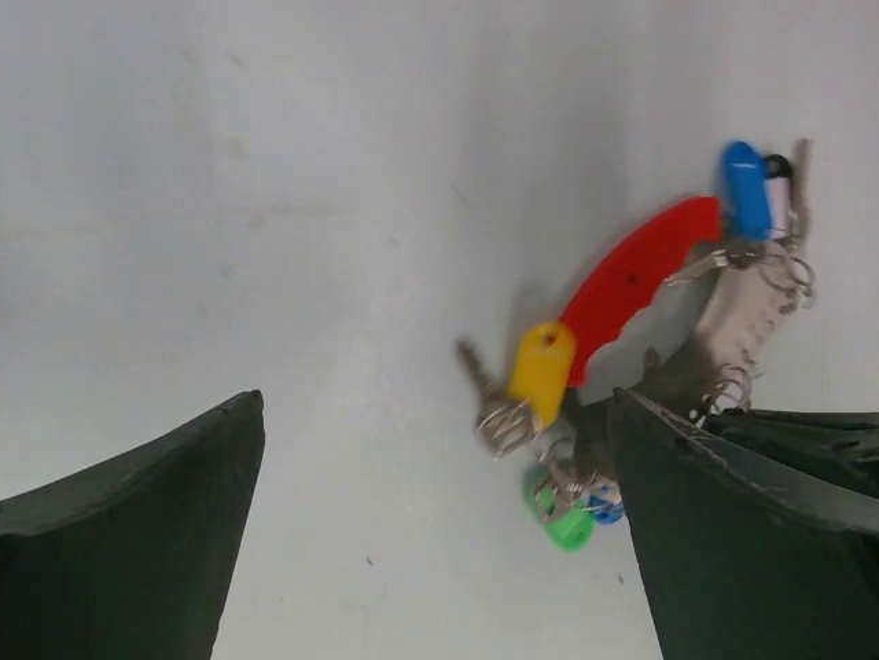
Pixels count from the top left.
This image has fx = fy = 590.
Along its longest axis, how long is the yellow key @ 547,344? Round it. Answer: 4 cm
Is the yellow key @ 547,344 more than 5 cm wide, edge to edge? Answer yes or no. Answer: No
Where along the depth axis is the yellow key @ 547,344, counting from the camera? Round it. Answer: 24 cm
